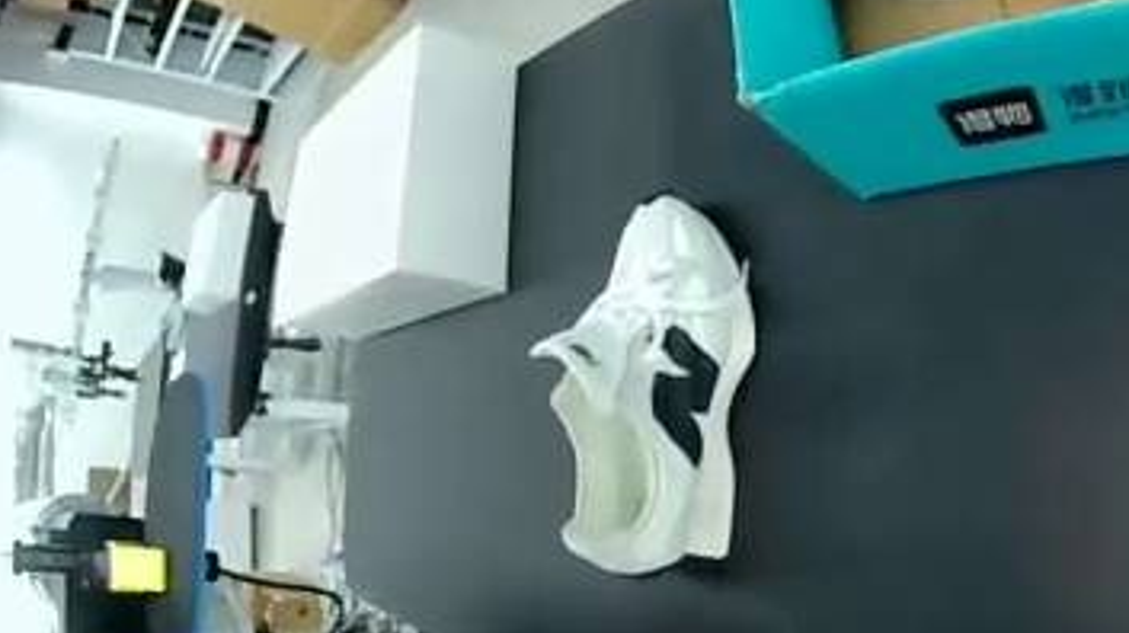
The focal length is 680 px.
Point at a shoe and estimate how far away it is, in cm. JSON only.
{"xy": [660, 350], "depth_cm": 46.5}
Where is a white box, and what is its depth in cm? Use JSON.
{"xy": [404, 174], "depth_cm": 64.6}
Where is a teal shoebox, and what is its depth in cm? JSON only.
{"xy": [1050, 39], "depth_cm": 20.8}
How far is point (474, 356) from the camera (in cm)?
77.2
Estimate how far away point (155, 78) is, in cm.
390.1
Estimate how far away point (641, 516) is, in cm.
45.1
